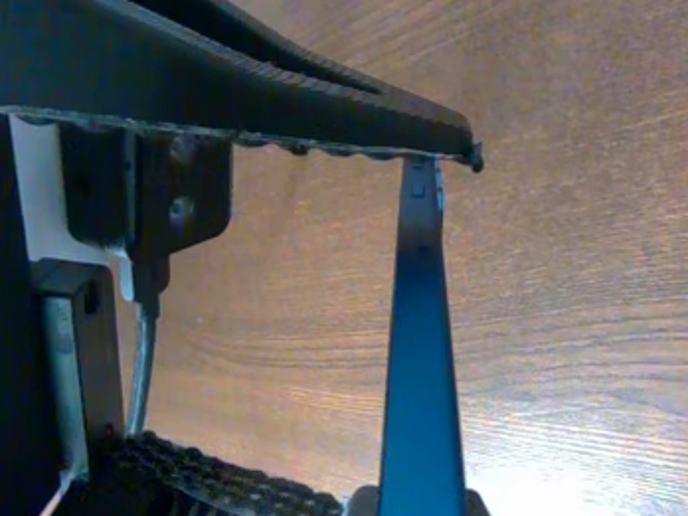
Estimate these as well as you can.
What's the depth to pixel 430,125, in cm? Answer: 10.1 cm
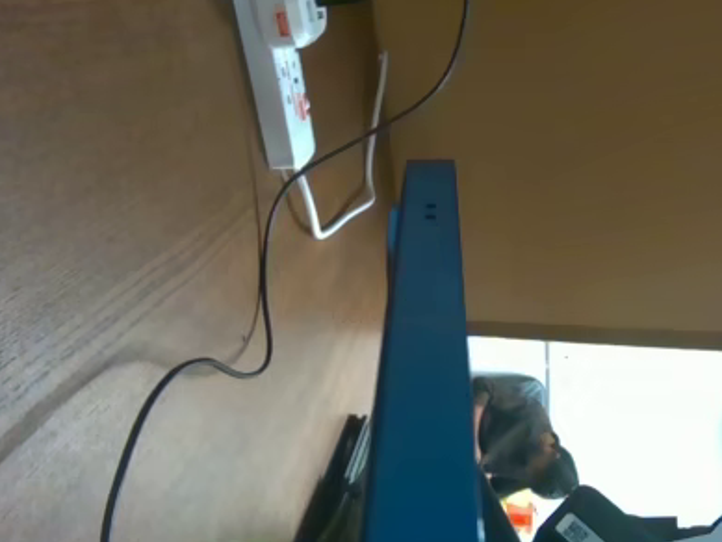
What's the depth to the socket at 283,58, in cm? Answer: 51.0 cm
